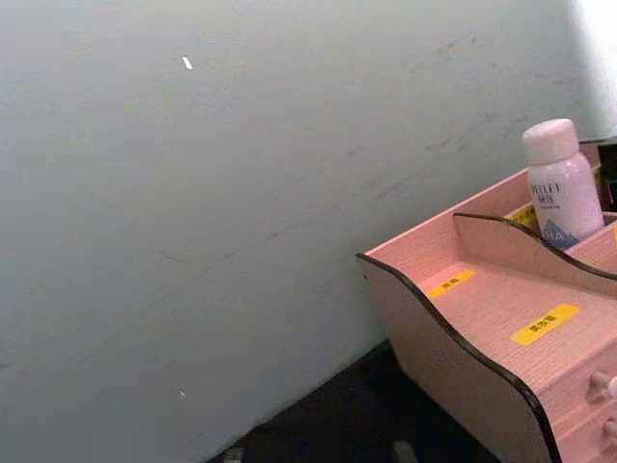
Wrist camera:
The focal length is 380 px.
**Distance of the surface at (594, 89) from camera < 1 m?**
Yes

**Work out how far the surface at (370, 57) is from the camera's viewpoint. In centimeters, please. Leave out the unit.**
37.8

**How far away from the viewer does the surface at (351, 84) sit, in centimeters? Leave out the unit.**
37.7

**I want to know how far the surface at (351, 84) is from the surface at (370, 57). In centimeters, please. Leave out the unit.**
3.4

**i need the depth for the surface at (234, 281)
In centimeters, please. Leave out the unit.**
37.7

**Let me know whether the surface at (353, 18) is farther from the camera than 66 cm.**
No

